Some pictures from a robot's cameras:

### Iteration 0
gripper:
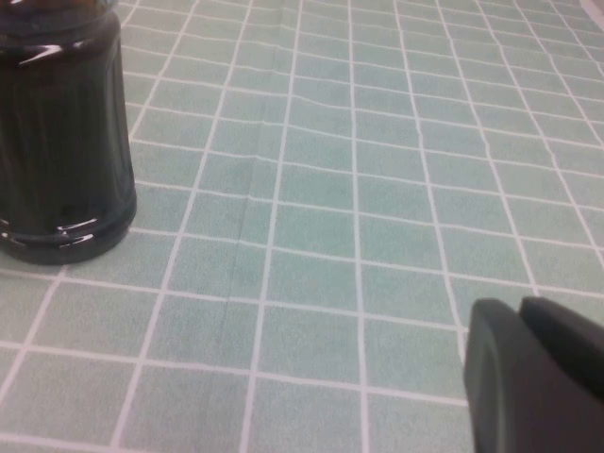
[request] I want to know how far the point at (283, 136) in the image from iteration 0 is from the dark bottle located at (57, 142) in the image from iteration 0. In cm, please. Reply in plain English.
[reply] Around 20.1 centimeters.
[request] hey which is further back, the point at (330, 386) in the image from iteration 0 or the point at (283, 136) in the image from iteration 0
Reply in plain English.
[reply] The point at (283, 136) in the image from iteration 0, it's more distant.

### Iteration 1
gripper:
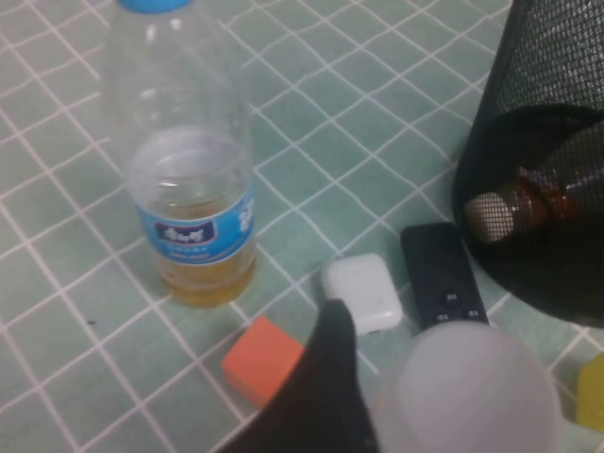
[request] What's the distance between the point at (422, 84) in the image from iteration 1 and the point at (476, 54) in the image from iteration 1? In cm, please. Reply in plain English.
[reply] Approximately 8.5 centimeters.
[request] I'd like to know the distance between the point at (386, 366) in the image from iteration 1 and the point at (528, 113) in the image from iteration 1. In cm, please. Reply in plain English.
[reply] Straight line: 19.6 centimeters.

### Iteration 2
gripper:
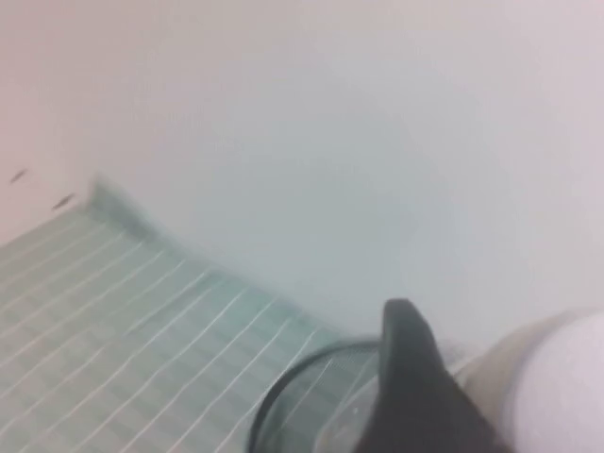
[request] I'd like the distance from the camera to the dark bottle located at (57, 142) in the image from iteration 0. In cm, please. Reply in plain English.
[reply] Close to 25.5 centimeters.

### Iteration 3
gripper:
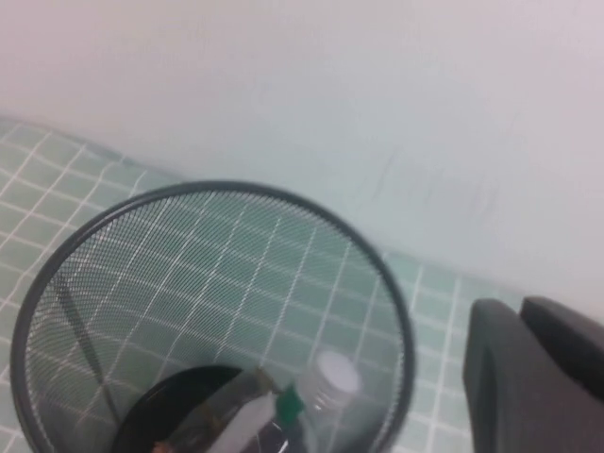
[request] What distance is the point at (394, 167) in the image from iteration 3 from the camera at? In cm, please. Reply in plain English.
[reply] I'd say 66.2 centimeters.
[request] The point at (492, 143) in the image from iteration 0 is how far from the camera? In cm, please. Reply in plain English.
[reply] Around 46.7 centimeters.
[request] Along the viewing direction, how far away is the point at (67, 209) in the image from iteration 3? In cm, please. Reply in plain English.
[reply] Roughly 77.9 centimeters.
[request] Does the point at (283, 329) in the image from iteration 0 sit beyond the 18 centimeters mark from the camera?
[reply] Yes
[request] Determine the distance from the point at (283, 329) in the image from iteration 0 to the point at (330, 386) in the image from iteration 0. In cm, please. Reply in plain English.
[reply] Looks like 3.9 centimeters.
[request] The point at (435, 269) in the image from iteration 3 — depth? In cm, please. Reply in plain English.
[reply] 81.9 centimeters from the camera.
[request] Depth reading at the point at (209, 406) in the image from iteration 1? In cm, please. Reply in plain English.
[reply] Somewhere near 38.8 centimeters.
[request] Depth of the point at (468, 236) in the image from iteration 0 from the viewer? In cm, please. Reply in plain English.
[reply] The camera is 37.4 centimeters from the point at (468, 236) in the image from iteration 0.
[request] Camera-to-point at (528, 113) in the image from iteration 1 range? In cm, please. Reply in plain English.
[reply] I'd estimate 36.7 centimeters.
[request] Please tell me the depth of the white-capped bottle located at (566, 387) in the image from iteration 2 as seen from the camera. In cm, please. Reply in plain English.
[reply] The white-capped bottle located at (566, 387) in the image from iteration 2 sits about 8.4 centimeters away.
